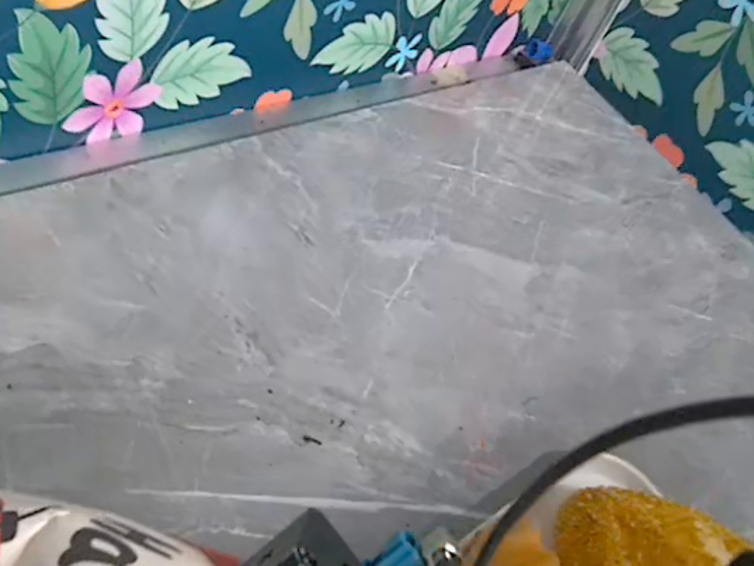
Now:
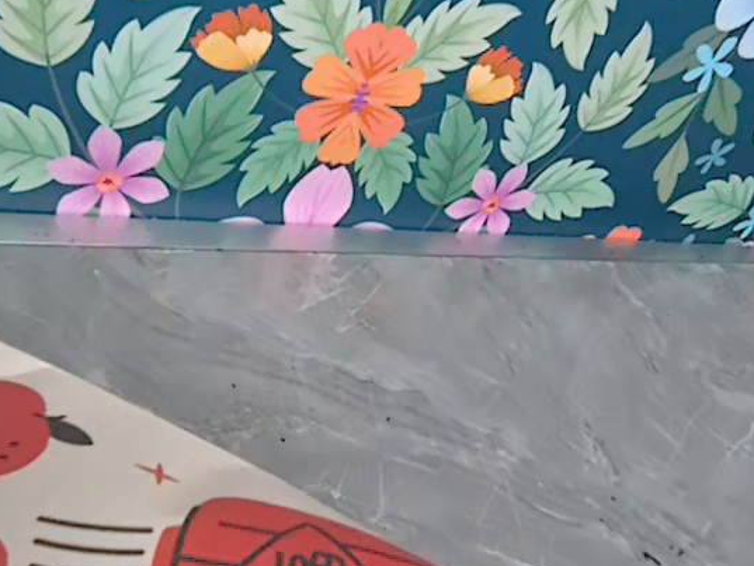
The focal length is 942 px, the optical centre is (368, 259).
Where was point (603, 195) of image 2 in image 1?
[237, 68]
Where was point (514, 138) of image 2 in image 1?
[114, 35]
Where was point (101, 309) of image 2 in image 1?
out of view
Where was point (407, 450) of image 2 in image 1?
[34, 413]
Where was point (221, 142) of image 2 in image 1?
out of view
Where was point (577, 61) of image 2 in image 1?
out of view
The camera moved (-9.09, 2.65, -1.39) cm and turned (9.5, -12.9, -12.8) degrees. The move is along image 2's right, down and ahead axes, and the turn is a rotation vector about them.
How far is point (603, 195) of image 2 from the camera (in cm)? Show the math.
In image 1: (237, 68)
Lens distortion: small, but non-square pixels can throw off triangulation
Depth ≈ 64.5 cm
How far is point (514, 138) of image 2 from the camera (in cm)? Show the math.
In image 1: (114, 35)
Lens distortion: small, but non-square pixels can throw off triangulation
Depth ≈ 57.6 cm
